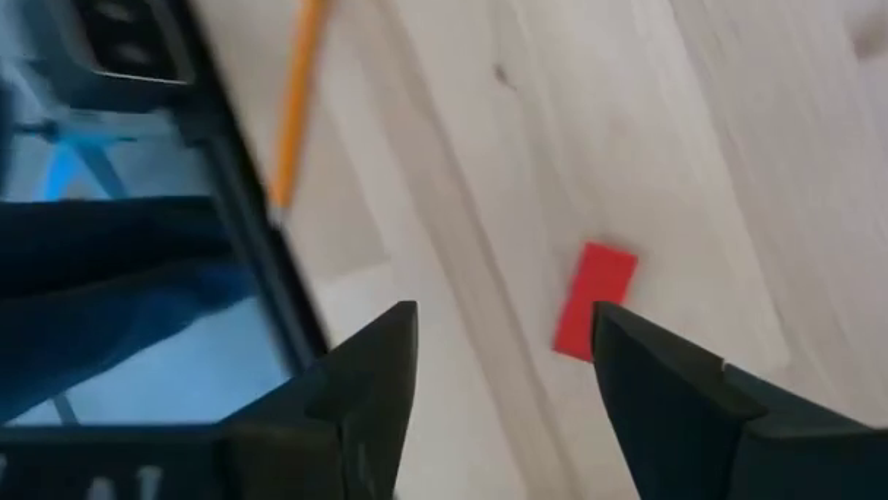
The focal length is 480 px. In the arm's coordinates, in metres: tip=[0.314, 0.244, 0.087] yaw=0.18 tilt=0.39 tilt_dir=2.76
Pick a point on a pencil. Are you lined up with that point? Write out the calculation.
Pencil: at (310, 27)
Going straight down, the gripper lands at: (566, 249)
Gap right in the image ~ -0.110 m
Gap up in the image ~ 0.092 m
Image right, in the arm's axes = (cos(yaw), sin(yaw)) = (cos(0.18), sin(0.18)) = (0.984, 0.179)
Image up, in the arm's axes = (-sin(yaw), cos(yaw)) = (-0.179, 0.984)
Move = gap right * image right + gap up * image up = -0.110 * (0.984, 0.179) + 0.092 * (-0.179, 0.984) = (-0.125, 0.071) m
Goal = tip + move = (0.314, 0.244) + (-0.125, 0.071) = (0.189, 0.315) m
Length of the move = sqrt((-0.125)**2 + 0.071**2) = 0.144 m
Lined up (within 0.02 m)? 0.144 >= 0.02, so no
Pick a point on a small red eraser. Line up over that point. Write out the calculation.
Small red eraser: at (605, 271)
Going straight down, the gripper lands at: (566, 249)
Gap right in the image ~ 0.016 m
Gap up in the image ~ -0.007 m
Image right, in the arm's axes = (cos(yaw), sin(yaw)) = (cos(0.18), sin(0.18)) = (0.984, 0.179)
Image up, in the arm's axes = (-sin(yaw), cos(yaw)) = (-0.179, 0.984)
Move = gap right * image right + gap up * image up = 0.016 * (0.984, 0.179) + (-0.007) * (-0.179, 0.984) = (0.017, -0.004) m
Goal = tip + move = (0.314, 0.244) + (0.017, -0.004) = (0.331, 0.240) m
Length of the move = sqrt(0.017**2 + (-0.004)**2) = 0.017 m
Lined up already (within 0.02 m)? 0.017 < 0.02, so yes
